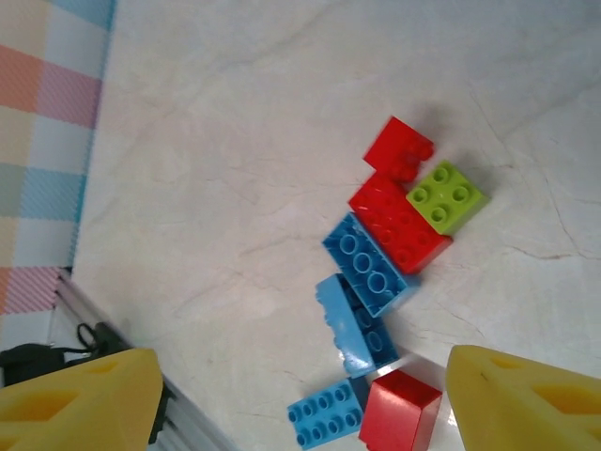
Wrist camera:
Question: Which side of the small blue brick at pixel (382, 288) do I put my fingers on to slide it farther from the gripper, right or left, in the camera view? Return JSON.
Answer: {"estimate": "left"}

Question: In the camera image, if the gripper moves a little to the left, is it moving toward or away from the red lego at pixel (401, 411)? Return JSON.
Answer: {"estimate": "away from"}

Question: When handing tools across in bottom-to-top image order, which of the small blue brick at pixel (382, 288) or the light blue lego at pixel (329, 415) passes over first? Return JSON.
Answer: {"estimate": "the light blue lego"}

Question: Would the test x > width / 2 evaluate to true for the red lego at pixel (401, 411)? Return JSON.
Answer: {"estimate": "yes"}

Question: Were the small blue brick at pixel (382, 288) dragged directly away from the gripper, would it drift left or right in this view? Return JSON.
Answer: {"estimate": "right"}

